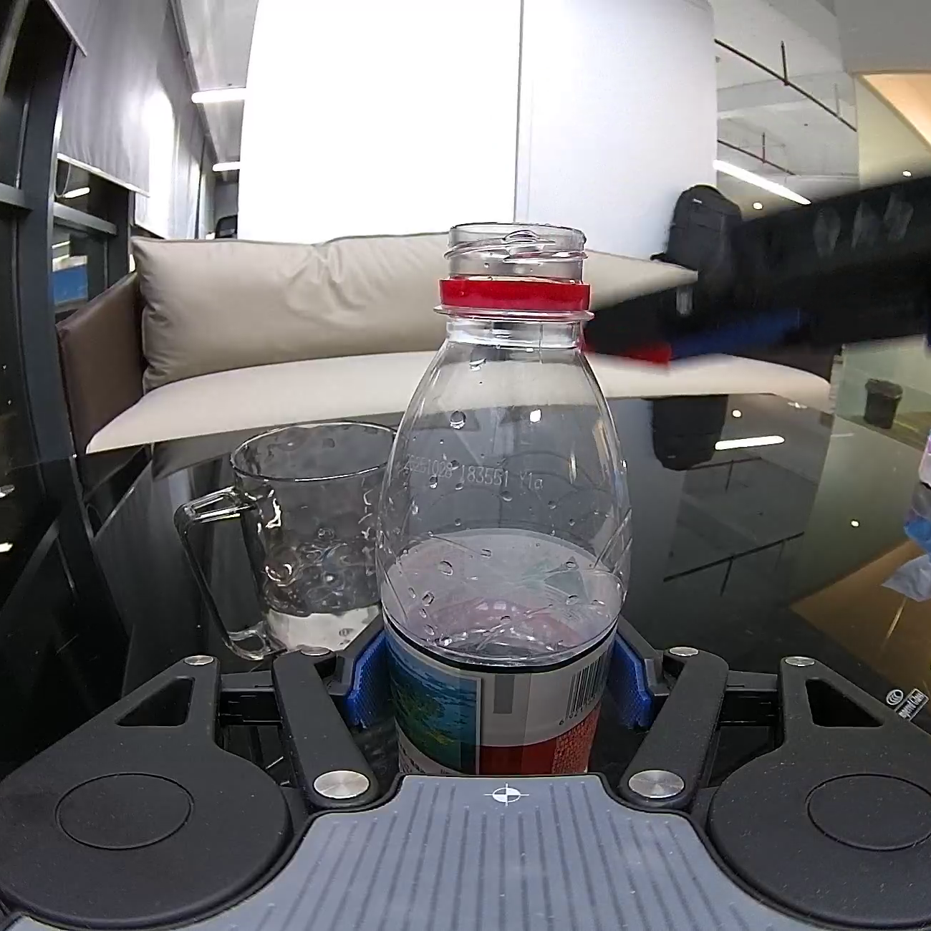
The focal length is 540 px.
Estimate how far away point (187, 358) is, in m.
1.205
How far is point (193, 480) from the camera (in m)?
0.460
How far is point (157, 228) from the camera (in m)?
3.330
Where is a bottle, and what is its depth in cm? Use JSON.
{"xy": [504, 502], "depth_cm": 9.9}
